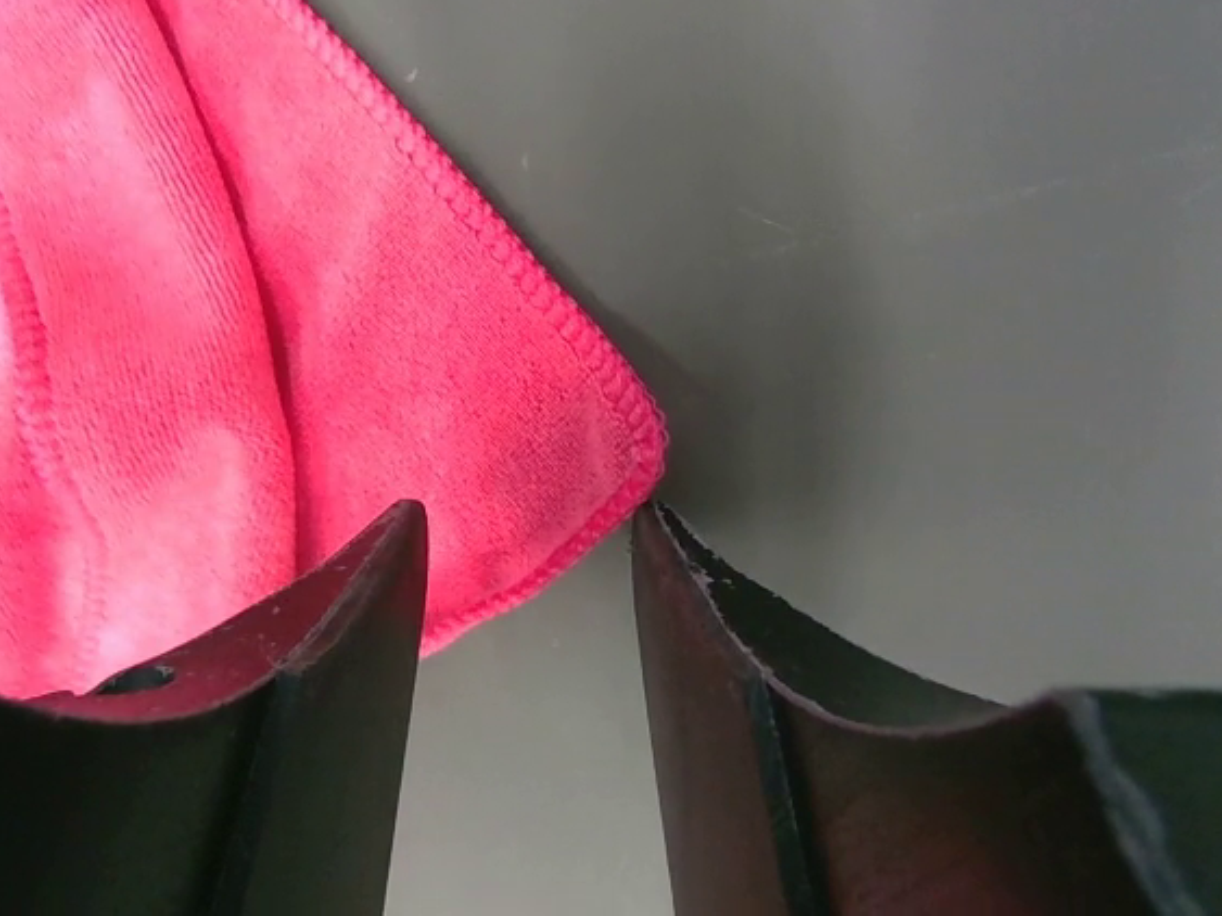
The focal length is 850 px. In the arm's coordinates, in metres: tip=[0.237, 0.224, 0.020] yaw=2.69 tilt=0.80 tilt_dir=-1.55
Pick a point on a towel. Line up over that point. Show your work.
Towel: at (235, 320)
Where the gripper would land: (547, 506)
Error right in the picture ≈ -0.061 m
Error up in the picture ≈ 0.032 m
Picture right, in the arm's axes = (cos(yaw), sin(yaw)) = (cos(2.69), sin(2.69)) = (-0.900, 0.436)
Picture up, in the arm's axes = (-sin(yaw), cos(yaw)) = (-0.436, -0.900)
Move = error right × picture right + error up × picture up = -0.061 × (-0.900, 0.436) + 0.032 × (-0.436, -0.900) = (0.041, -0.055) m
New position = tip + move = (0.237, 0.224) + (0.041, -0.055) = (0.278, 0.169) m
Length of the move = √(0.041² + (-0.055)²) = 0.069 m
Lined up already (within 0.02 m)? 0.069 ≥ 0.02, so no
